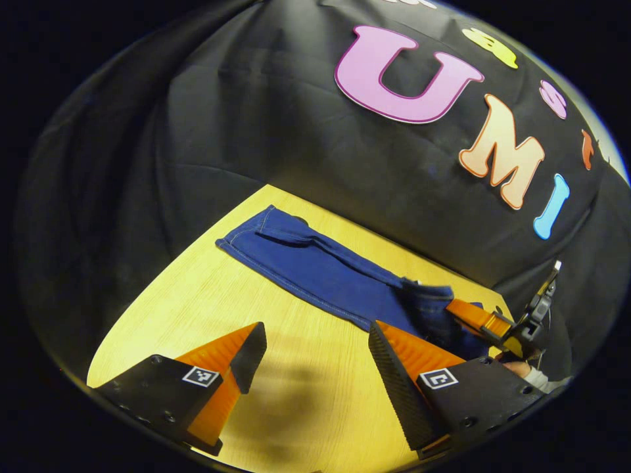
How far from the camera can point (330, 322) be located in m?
0.284

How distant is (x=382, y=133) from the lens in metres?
0.413

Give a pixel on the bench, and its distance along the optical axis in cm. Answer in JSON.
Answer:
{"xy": [178, 309], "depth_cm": 21.2}

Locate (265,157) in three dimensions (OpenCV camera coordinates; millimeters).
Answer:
(-135, -242, 524)

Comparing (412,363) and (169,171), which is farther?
(169,171)

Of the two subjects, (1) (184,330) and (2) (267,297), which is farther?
(2) (267,297)

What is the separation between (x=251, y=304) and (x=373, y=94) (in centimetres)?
52.0

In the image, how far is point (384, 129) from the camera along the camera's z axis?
1.333 feet

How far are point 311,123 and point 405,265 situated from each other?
47.8 centimetres

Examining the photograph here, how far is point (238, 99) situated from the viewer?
414mm

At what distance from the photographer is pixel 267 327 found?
0.244 m

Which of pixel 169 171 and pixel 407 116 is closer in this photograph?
pixel 407 116

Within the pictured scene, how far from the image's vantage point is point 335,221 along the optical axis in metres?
0.561

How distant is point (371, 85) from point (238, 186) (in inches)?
18.73

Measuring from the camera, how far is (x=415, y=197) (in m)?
0.492

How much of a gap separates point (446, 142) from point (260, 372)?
598 mm

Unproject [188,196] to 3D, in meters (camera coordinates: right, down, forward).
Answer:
(-0.415, -0.152, 0.589)

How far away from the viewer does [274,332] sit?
241 millimetres
